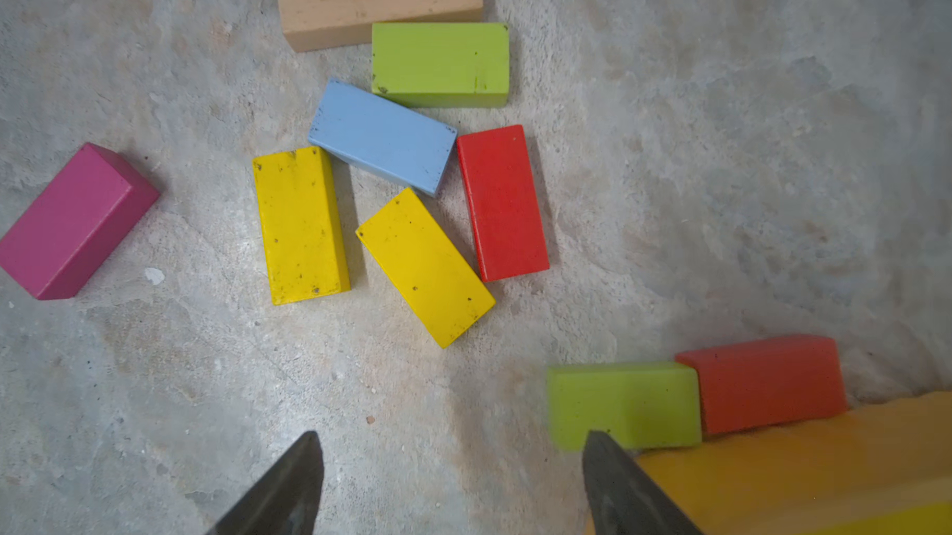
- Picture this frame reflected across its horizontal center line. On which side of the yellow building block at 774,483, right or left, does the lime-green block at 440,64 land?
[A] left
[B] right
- A
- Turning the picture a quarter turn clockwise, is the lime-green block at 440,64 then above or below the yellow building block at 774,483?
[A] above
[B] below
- A
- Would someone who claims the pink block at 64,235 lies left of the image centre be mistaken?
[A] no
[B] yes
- A
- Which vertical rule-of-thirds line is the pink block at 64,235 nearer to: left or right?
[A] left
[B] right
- A
